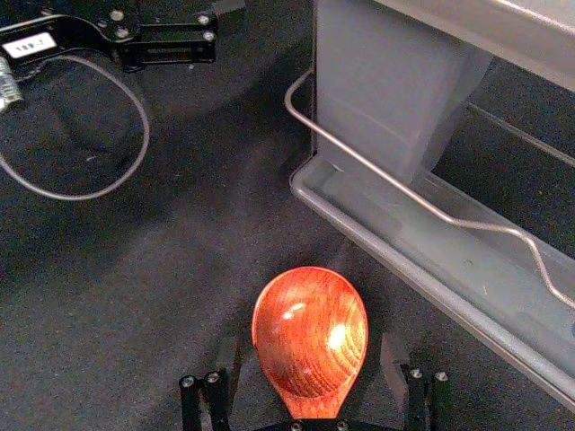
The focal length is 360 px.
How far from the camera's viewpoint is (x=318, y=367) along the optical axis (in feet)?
0.59

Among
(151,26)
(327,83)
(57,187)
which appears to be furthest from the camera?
(57,187)

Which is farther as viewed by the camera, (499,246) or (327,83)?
(499,246)

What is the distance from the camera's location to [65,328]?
0.712 feet

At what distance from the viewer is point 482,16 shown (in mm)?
84

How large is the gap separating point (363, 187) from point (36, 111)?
0.910 ft

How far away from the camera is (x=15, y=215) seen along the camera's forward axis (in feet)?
0.83

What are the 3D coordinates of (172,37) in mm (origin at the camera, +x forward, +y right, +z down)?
(181, -59, -92)

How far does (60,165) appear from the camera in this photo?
0.887 feet

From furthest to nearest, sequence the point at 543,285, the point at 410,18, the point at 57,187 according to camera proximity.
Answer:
the point at 57,187, the point at 543,285, the point at 410,18

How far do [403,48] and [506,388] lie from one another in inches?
7.16

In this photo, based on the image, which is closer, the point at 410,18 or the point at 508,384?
the point at 410,18

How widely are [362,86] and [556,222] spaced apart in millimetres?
177

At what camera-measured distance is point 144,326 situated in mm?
215

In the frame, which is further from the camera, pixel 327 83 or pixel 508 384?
pixel 508 384

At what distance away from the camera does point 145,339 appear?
21.1 centimetres

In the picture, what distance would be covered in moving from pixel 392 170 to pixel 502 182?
124 mm

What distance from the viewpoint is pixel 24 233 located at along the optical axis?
0.25m

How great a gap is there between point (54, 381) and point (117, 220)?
103mm

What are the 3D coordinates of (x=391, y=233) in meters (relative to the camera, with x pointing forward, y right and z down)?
(0.221, 0.066, 0.010)

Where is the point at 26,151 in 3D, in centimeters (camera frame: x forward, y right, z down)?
(27.9, -20.7, -5.2)

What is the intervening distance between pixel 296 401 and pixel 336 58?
0.16 metres

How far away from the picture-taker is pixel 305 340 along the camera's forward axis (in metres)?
0.18
